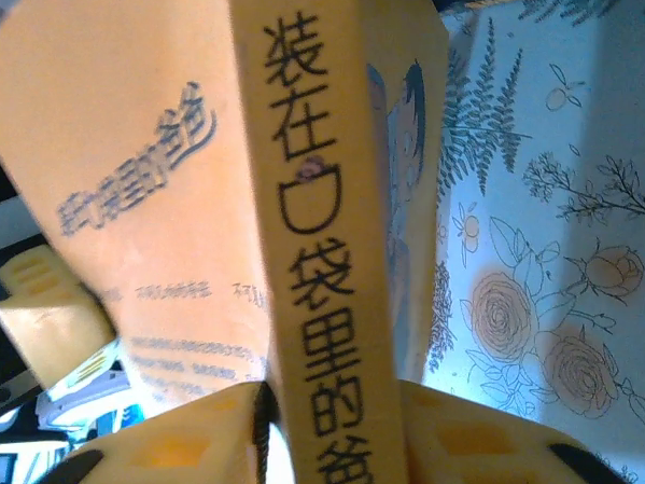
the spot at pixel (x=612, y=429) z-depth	13.5 cm
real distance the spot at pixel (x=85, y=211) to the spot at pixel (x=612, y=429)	17.4 cm
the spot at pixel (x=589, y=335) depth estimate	14.2 cm
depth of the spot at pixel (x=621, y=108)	13.1 cm
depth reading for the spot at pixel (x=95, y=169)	10.3 cm
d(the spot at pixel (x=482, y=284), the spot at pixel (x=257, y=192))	16.6 cm
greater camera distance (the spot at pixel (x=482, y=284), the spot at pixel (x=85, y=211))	the spot at pixel (x=482, y=284)
